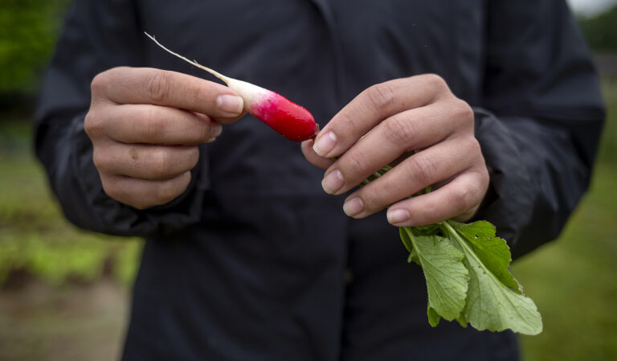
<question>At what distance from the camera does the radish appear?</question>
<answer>Approximately 0.31 meters.</answer>
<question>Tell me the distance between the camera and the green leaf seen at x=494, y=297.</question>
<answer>About 0.31 meters.</answer>
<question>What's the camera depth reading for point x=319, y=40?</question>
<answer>It's 0.36 meters away.</answer>
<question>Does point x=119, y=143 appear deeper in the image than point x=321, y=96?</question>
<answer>nope</answer>
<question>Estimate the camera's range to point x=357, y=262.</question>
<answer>Close to 0.37 meters.</answer>
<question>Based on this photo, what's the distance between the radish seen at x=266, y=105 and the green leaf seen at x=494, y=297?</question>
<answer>About 0.15 meters.</answer>
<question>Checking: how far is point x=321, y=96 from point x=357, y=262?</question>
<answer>Estimated: 0.10 meters.</answer>
